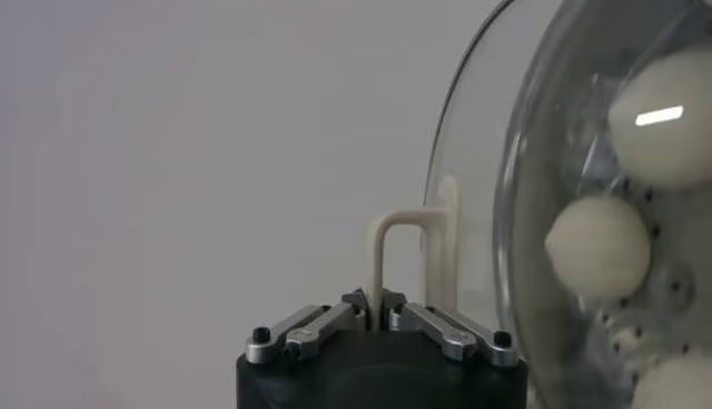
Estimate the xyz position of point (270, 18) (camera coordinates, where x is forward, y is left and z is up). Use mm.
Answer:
(534, 125, 281)

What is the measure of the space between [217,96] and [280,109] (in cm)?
9.5

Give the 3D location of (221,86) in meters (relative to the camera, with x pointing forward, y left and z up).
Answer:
(0.529, 0.194, 0.180)

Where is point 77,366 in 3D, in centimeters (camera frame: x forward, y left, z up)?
(52.1, 40.0, -22.3)

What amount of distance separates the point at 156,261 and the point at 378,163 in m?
0.34

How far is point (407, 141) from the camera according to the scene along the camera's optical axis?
0.52 metres

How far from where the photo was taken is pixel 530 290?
291 mm

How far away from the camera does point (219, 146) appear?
1.719ft

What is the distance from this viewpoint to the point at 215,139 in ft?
1.72

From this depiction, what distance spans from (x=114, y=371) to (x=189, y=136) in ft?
1.14

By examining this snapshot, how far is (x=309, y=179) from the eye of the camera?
0.52 m

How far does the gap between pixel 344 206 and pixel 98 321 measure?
387 mm

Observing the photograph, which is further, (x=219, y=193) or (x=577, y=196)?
(x=219, y=193)

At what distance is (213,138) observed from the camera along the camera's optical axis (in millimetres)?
525

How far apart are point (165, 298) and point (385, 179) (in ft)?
1.15

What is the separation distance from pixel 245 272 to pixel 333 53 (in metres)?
0.34

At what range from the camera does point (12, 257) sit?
0.54 metres

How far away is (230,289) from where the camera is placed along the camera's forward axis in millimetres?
512

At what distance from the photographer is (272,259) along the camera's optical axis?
1.689 ft

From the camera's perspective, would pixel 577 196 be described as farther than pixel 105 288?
No

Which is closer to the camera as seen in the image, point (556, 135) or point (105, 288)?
point (556, 135)
